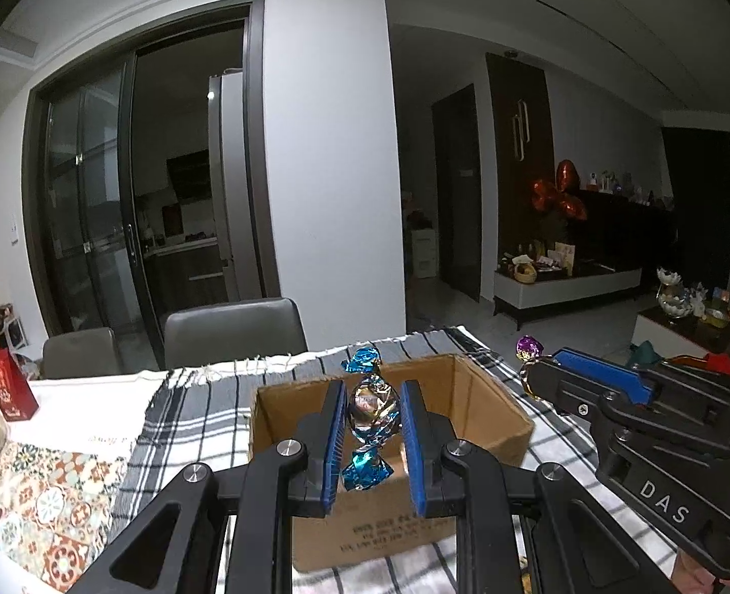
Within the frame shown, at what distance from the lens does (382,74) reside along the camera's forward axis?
3.856ft

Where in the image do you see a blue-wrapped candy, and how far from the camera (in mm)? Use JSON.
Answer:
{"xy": [373, 412], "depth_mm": 113}

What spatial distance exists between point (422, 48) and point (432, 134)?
1.127 metres

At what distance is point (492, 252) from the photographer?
2.514 m

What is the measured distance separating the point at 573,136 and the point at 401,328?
255.1cm

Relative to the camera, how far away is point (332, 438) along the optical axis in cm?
8.5

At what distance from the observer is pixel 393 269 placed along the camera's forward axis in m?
1.488

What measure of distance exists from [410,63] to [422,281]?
250.1cm

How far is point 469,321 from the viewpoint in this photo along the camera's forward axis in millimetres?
2459

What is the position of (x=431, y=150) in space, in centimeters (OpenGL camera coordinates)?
(77.4, 173.6, -333.7)

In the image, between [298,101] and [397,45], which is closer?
[298,101]

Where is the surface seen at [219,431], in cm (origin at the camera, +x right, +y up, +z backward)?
(-24.2, -21.7, -44.0)

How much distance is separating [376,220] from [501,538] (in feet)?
4.623

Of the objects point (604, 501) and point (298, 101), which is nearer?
point (604, 501)

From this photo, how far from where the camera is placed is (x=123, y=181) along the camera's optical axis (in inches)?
44.42

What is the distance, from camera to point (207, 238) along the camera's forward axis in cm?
301.0

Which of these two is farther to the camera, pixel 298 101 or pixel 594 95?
pixel 594 95

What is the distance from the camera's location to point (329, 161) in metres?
1.268
